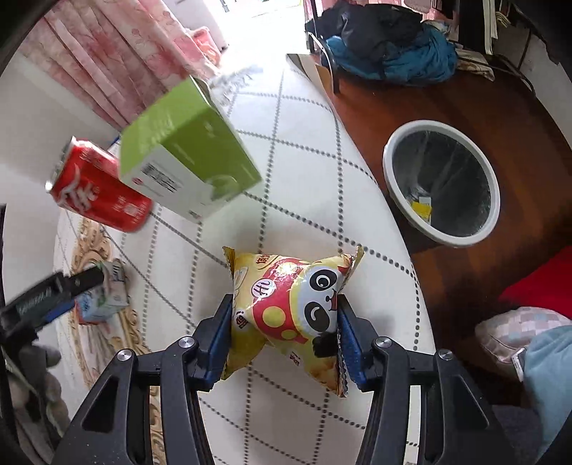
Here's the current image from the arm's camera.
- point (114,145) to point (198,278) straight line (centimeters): 31.8
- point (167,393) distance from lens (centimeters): 4.7
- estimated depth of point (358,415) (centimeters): 11.2
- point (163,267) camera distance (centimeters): 17.7
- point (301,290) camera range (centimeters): 9.6
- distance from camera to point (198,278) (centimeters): 16.5
